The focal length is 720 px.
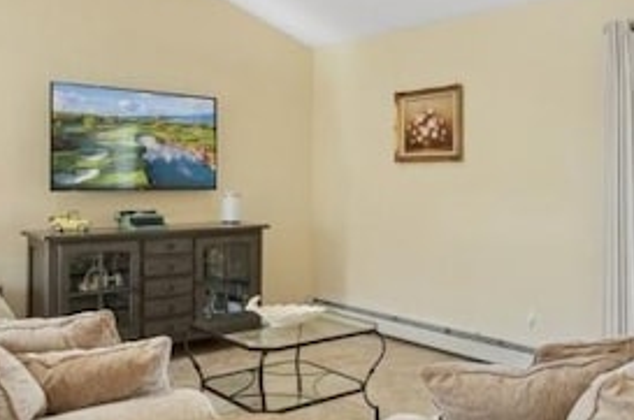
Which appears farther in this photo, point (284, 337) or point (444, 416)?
point (284, 337)

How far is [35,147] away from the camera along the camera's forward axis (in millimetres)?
5164

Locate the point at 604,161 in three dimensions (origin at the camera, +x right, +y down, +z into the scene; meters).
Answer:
(1.72, -0.29, 4.17)

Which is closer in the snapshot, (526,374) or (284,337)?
(526,374)

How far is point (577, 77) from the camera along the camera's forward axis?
14.5 feet

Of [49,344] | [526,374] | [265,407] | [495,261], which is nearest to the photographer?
[526,374]

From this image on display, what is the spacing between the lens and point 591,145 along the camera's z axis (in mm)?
4353

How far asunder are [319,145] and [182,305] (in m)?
2.01

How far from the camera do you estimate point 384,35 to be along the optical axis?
19.1 feet

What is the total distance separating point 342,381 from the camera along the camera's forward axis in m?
4.36

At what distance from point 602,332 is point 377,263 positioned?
2149 mm

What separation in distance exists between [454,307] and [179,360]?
203 centimetres

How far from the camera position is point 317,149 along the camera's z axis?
656 centimetres

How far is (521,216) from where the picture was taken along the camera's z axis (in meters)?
4.82

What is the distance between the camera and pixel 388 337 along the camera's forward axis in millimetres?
5783

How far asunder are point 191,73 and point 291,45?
104cm

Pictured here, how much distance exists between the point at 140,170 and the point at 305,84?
5.83 feet

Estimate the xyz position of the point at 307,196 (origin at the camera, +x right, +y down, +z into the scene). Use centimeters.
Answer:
(-7, -13, 659)

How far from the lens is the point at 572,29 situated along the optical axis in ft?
14.6

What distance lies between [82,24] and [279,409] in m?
3.25

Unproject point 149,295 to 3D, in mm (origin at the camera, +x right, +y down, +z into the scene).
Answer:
(-1148, 591, 5193)

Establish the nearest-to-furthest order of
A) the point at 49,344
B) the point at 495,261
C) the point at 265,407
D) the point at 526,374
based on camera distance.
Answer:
the point at 526,374, the point at 49,344, the point at 265,407, the point at 495,261

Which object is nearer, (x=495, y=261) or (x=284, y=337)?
(x=284, y=337)
